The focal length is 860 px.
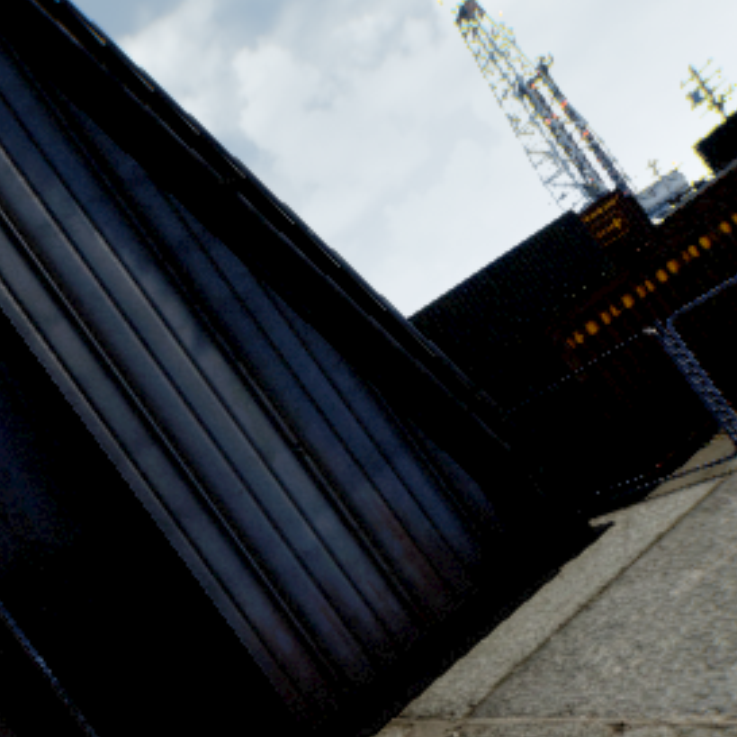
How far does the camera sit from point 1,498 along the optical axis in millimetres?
8498

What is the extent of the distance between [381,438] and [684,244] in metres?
7.70

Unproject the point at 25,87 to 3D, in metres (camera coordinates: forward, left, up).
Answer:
(10.40, 4.02, 3.18)

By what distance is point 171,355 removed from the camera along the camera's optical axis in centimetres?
987

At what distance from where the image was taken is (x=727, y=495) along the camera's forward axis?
9.26 metres

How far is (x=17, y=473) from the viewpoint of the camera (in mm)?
8658

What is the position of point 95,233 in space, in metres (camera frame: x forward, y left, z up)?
(10.06, 3.16, 1.50)

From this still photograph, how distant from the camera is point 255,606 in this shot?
9153 mm

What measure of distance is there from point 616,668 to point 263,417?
492 centimetres

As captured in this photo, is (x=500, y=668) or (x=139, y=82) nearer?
(x=500, y=668)

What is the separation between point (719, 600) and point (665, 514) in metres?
3.26

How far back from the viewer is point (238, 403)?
9982 millimetres

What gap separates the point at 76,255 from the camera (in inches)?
389

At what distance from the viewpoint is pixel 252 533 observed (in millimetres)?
9459

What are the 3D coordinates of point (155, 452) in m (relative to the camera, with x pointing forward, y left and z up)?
(9.36, 2.38, -0.93)

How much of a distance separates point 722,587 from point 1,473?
22.4ft

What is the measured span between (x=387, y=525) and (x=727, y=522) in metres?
3.58

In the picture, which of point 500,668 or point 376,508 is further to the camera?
point 376,508

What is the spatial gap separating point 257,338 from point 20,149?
135 inches

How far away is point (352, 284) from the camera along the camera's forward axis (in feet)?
35.3
